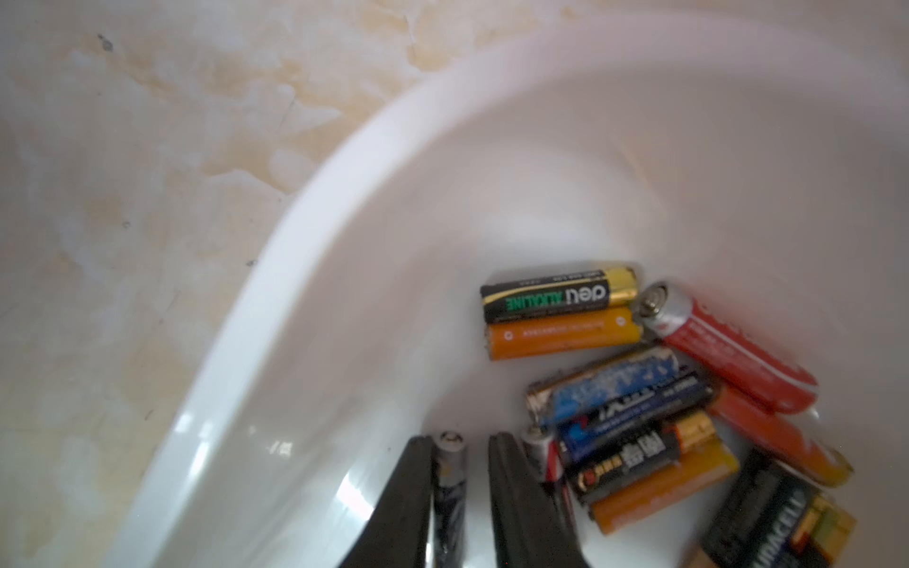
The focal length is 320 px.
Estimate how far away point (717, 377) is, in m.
0.090
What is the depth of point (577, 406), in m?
0.088
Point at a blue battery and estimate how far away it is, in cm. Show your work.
Position in the image: (566, 397)
Opposite edges: (528, 409), (677, 359)
Size in pixels = √((677 - 528)² + (409 - 359)²) = 157 px
Real size ≈ 4.4 cm
Distance from the camera = focal length · real size / size in pixels = 320 · 4.4 / 157 = 9.0 cm
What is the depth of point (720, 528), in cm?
9.4
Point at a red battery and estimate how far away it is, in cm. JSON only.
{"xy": [778, 383], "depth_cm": 8.6}
